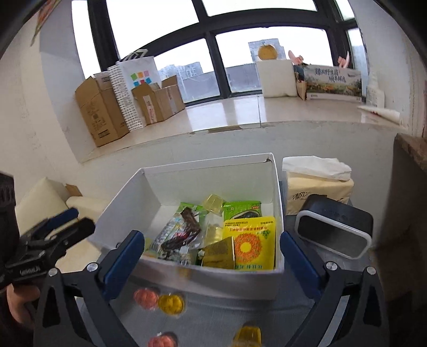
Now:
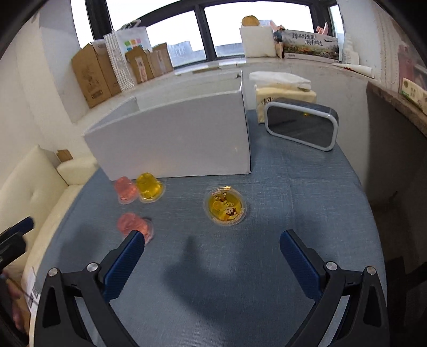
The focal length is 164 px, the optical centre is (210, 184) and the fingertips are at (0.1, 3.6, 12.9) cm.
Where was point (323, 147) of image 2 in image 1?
[352, 257]
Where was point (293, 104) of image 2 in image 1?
[330, 217]
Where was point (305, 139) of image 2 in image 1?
[335, 248]
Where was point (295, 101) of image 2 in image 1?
[332, 203]
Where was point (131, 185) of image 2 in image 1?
[150, 291]
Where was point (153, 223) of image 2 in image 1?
[178, 340]
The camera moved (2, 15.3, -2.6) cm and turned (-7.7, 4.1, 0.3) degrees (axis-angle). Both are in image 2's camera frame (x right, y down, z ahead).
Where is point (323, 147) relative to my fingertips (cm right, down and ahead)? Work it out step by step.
In image 1: (352, 257)
Lens distortion: too large to triangulate
Depth by eye ≈ 22.7 cm
Right of the camera ≈ 19.3 cm
Down from the camera ≈ -6.4 cm
Offset = (right, down, depth) - fingertips = (19.3, -6.4, 22.7) - (0.1, 3.6, 12.9) = (19.2, -10.0, 9.8) cm
Would closing now pinch that exact spot? no
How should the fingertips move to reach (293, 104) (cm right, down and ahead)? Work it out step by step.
In image 1: (330, 217)
Lens distortion: too large to triangulate
Depth by eye ≈ 22.7 cm
Right of the camera ≈ 13.9 cm
Down from the camera ≈ -13.5 cm
Offset = (right, down, depth) - fingertips = (13.9, -13.5, 22.7) - (0.1, 3.6, 12.9) = (13.8, -17.1, 9.8) cm
Would closing now pinch that exact spot? no
